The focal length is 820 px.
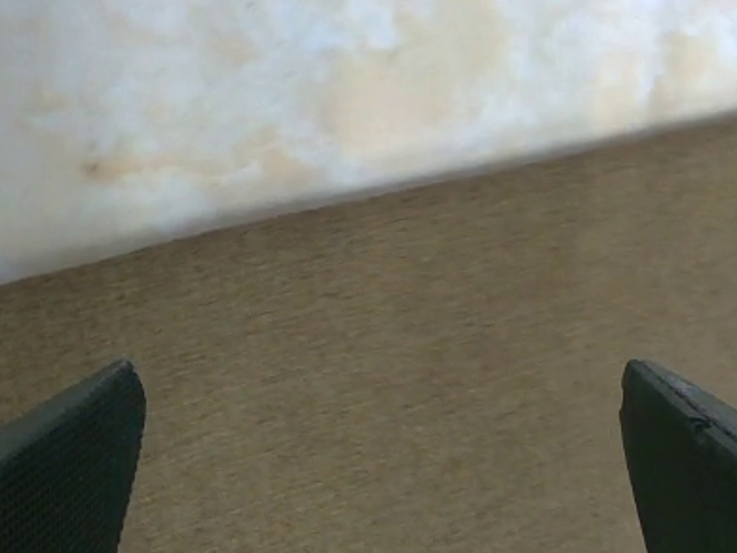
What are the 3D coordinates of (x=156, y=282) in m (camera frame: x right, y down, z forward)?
(-0.067, 0.002, 0.261)

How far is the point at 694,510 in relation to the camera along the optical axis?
0.368 feet

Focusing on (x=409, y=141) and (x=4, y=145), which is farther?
(x=409, y=141)

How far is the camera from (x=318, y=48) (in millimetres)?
274

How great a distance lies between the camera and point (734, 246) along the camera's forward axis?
1.163 ft

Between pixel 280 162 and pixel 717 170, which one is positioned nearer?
pixel 280 162

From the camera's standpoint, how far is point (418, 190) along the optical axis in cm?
29.2

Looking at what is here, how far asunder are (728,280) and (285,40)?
0.22 metres

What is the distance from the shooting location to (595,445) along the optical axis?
1.106 feet

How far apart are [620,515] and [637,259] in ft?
0.36

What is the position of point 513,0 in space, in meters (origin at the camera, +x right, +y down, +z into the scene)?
(0.053, -0.101, 0.300)

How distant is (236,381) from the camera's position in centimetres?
27.6

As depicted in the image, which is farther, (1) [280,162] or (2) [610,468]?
(2) [610,468]

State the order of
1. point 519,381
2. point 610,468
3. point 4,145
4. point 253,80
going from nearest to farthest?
1. point 4,145
2. point 253,80
3. point 519,381
4. point 610,468

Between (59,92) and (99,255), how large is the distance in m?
0.05

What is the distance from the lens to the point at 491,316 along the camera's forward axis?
1.018 ft

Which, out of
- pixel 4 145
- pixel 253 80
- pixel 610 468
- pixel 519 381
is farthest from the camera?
pixel 610 468

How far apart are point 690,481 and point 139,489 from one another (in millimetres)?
199

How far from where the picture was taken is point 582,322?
1.073ft

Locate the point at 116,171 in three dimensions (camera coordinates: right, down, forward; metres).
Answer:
(-0.078, -0.032, 0.254)

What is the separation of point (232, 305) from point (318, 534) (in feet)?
0.29

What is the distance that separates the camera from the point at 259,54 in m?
0.27

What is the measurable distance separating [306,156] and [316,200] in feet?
0.05
